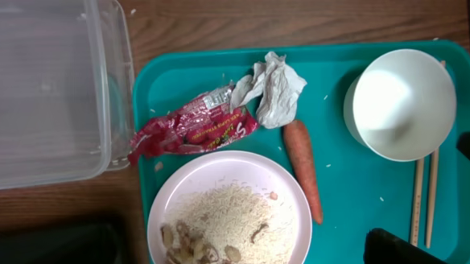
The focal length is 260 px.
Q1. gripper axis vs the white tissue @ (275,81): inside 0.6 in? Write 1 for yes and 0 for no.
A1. 0

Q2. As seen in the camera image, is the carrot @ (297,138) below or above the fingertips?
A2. above

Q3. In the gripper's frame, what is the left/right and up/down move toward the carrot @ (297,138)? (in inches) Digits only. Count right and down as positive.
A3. (2.5, 1.9)

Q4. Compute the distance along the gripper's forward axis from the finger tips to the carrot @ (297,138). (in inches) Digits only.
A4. 7.6

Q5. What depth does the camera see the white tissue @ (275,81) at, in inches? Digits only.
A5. 9.9

